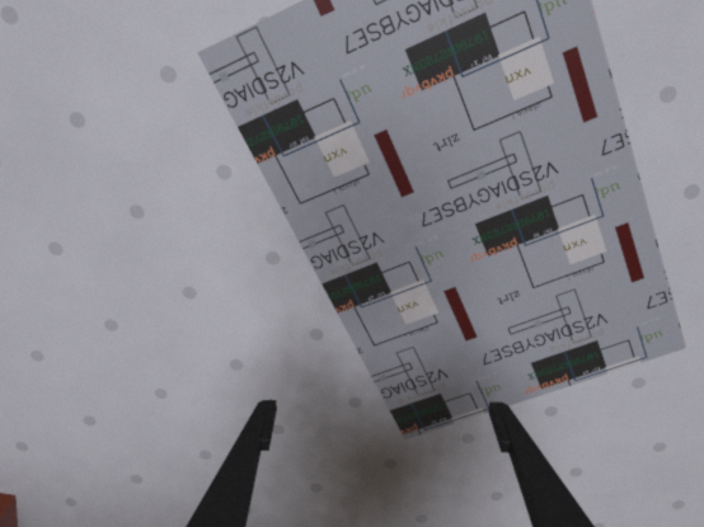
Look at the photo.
* **more remote of pixel <162, 512> and the book @ <458, 175>:** pixel <162, 512>
* **depth to pixel <609, 191>:** 25 cm
* **viewer distance to pixel <609, 125>:** 24 cm
* **pixel <264, 267> z-depth:** 29 cm
* **pixel <530, 211> z distance from camera:** 26 cm
